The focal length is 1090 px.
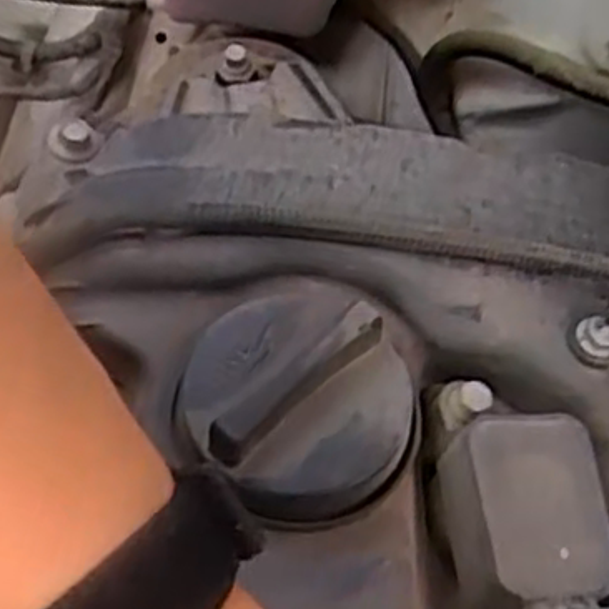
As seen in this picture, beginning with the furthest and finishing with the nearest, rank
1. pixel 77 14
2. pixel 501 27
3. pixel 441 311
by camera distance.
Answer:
1. pixel 77 14
2. pixel 501 27
3. pixel 441 311

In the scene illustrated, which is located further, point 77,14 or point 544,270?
point 77,14

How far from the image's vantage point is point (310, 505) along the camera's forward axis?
0.288m

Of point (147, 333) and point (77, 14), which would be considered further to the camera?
point (77, 14)

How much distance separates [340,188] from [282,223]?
0.082ft

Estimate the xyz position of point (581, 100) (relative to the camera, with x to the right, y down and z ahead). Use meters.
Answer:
(0.130, -0.095, 0.520)

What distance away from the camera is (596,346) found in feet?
1.079

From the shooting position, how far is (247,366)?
0.991ft

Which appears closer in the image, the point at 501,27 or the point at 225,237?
the point at 225,237

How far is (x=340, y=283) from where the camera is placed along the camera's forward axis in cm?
33.4

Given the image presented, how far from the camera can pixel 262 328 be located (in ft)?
1.013

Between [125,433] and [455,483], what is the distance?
5.10 inches

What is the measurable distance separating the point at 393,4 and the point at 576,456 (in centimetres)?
32.8

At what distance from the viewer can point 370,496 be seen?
293 mm

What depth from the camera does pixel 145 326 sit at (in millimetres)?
326

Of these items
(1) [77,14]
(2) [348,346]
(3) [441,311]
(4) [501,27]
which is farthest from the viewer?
(1) [77,14]

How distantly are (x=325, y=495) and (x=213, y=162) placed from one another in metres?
0.120

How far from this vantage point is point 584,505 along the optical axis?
0.299 meters

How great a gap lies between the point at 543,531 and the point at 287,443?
0.249 feet

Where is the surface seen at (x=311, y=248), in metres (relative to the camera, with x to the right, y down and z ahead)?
(0.002, -0.017, 0.331)

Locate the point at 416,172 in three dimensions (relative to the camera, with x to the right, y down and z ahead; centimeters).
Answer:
(3.7, -4.3, 35.9)

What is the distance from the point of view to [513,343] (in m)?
0.332

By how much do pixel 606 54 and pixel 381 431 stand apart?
0.895 feet
